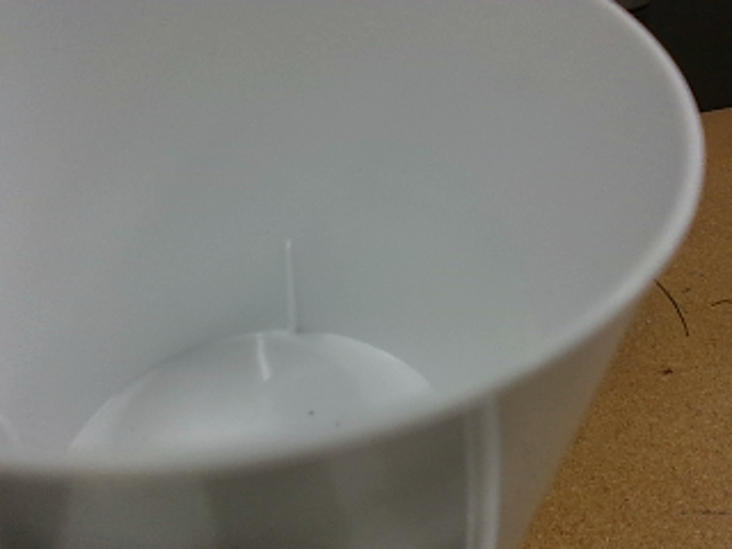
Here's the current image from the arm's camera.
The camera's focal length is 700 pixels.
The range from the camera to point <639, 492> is 433 millimeters.
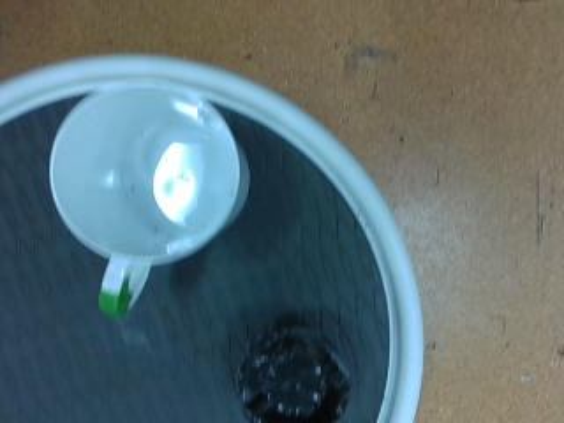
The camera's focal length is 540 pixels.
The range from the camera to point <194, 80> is 277 millimeters.
